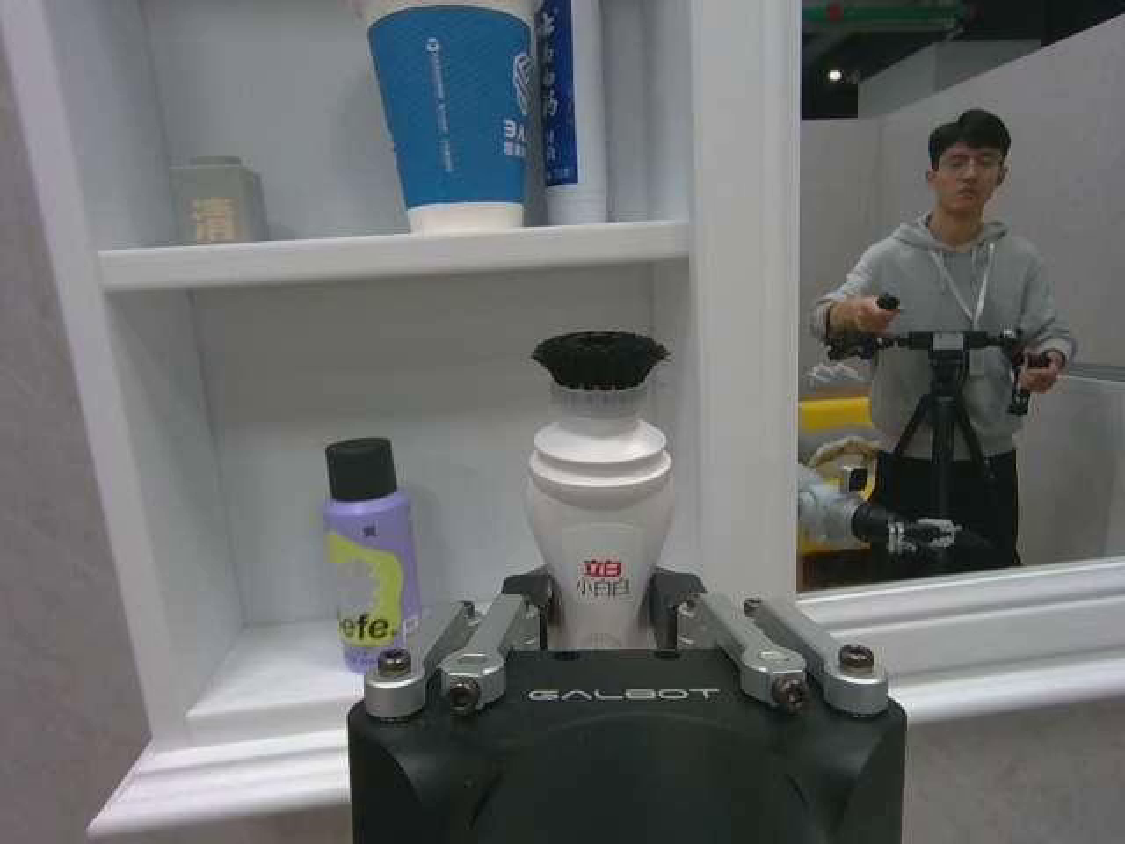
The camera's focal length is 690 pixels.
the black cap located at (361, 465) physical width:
27 millimeters
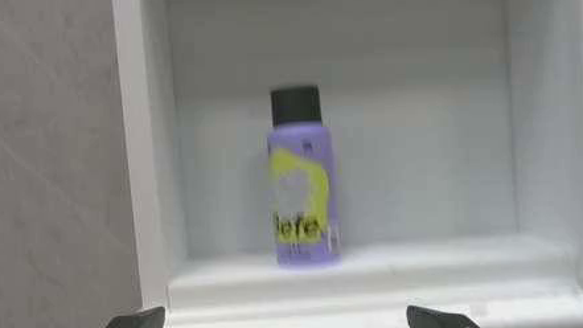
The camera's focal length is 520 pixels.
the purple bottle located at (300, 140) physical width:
41 millimeters
